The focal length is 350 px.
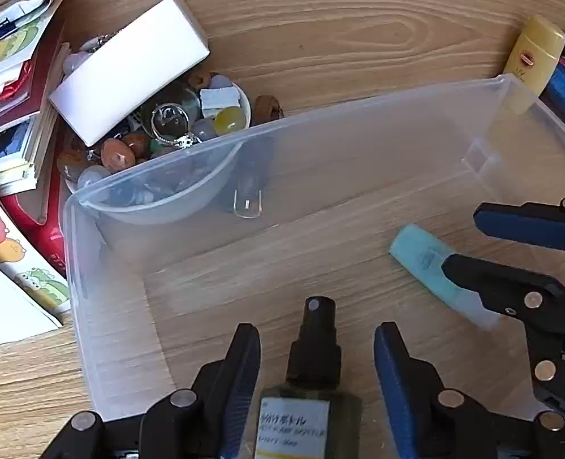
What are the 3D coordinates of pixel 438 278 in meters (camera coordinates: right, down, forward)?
(0.080, 0.025, 0.166)

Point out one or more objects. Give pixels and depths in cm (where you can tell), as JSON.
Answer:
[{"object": "clear bin", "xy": [104, 308]}, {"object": "spray bottle", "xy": [305, 451], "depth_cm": 9.8}]

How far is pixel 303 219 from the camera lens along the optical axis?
201 mm

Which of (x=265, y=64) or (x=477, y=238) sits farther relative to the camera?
(x=265, y=64)

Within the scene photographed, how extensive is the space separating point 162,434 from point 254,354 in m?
0.05

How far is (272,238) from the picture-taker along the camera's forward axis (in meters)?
0.20

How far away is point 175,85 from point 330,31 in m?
0.12

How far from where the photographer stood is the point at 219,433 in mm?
68

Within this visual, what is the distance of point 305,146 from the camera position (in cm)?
15.5

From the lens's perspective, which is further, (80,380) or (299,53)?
(299,53)

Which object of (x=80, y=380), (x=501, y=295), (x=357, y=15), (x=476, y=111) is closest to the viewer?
(x=501, y=295)

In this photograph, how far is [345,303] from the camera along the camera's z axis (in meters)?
0.17

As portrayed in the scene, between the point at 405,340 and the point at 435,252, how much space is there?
49 millimetres

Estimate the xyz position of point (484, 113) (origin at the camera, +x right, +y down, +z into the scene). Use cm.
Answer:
(12.8, -7.7, 18.8)

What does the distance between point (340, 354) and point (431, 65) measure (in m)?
0.25

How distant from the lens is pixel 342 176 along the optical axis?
0.610ft

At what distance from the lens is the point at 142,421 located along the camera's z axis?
0.07 metres

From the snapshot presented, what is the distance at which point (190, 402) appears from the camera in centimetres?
7.5
